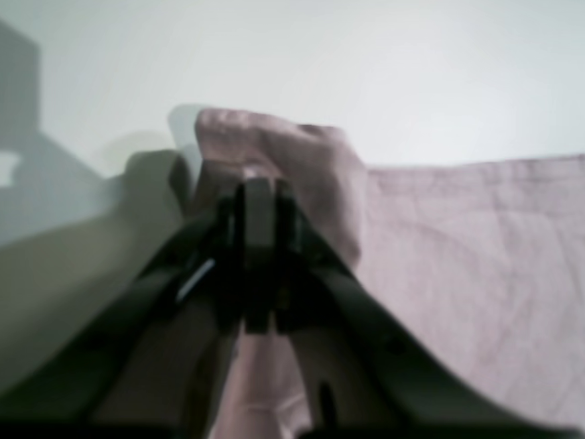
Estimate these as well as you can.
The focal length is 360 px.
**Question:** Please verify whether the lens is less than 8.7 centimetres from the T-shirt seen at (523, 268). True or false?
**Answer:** false

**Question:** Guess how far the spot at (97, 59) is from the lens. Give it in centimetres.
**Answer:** 13.1 centimetres

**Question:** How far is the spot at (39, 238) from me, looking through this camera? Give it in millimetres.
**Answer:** 118 millimetres

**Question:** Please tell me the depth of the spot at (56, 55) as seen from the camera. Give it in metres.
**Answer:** 0.125 metres

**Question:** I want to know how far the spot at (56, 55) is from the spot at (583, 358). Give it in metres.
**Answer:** 0.316 metres

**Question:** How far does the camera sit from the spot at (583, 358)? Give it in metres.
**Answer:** 0.233 metres

